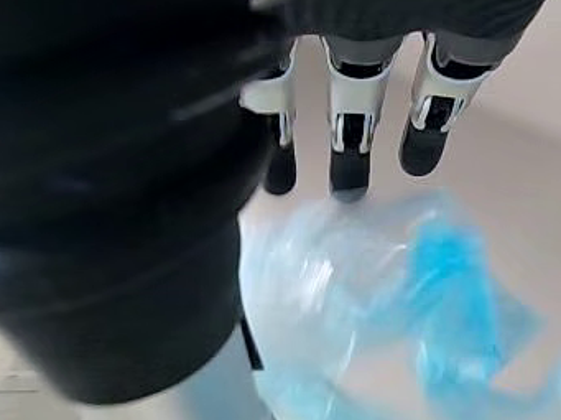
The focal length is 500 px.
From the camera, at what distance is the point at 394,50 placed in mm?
121

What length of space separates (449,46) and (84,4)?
0.249 feet

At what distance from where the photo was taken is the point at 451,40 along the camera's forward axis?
0.093 meters

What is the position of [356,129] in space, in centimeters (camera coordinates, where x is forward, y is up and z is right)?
(16.0, 2.6, 2.5)

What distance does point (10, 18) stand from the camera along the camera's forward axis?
1.72 inches

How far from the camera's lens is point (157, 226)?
0.203ft

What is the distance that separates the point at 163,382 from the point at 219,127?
1.88 inches

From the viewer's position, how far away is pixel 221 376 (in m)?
0.095

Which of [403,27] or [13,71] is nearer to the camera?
[13,71]

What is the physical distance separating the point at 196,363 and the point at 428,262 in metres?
0.096

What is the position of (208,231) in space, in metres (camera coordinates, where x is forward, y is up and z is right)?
(0.066, -0.003, -0.009)

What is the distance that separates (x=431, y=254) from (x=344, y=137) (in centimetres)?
4.9

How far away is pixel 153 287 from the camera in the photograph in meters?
0.069

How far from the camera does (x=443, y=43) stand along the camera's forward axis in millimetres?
98

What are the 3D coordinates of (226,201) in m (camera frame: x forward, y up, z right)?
(0.066, 0.001, -0.007)

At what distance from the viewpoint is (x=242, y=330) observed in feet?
0.351

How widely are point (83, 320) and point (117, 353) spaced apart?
1.1cm

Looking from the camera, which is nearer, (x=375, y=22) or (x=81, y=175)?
(x=81, y=175)

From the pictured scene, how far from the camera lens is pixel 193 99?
5.6 centimetres

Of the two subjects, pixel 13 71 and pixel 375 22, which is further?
pixel 375 22
